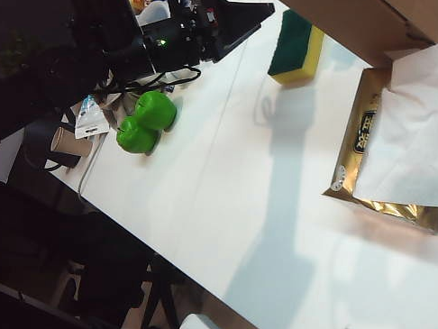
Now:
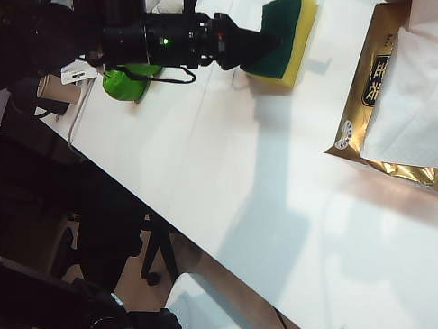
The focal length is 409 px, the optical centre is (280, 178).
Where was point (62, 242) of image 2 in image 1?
[65, 293]
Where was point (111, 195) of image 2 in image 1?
[115, 245]
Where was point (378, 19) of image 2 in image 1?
[365, 81]
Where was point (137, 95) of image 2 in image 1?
[148, 148]
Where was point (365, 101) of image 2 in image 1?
[356, 149]
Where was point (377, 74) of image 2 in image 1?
[365, 126]
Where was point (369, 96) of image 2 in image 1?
[359, 145]
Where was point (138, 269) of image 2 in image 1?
[138, 323]
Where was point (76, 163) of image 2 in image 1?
[81, 214]
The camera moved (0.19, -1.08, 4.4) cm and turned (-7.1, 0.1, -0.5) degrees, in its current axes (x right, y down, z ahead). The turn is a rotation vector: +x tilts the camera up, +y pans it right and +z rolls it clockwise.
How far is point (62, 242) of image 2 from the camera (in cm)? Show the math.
Match in image 1: (65, 293)
Lens distortion: small
Corrected for the turn = (65, 293) rotated by (7.1, -0.1, 0.5) degrees = (69, 238)
Shift in x = 69 − 62 = 7 px, too small to triangulate
Depth ≈ 167.2 cm
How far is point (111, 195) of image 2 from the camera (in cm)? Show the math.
Match in image 1: (115, 245)
Lens distortion: small
Corrected for the turn = (115, 245) rotated by (7.1, -0.1, 0.5) degrees = (116, 192)
Shift in x = 116 − 111 = 5 px, too small to triangulate
Depth ≈ 178.6 cm
